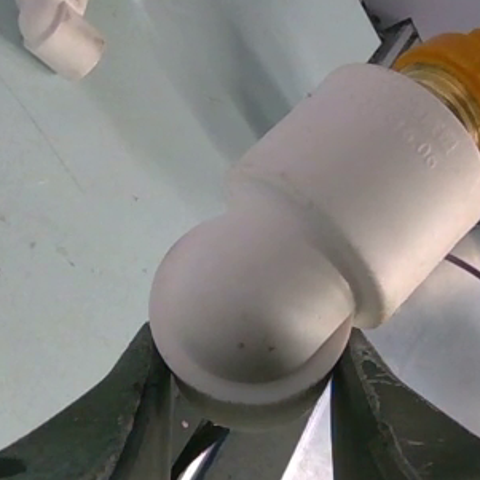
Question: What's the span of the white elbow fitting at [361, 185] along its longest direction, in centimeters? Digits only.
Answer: 6.0

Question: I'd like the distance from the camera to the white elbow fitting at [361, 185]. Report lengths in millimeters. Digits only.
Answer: 103

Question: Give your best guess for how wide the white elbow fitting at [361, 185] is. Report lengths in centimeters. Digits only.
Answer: 3.3

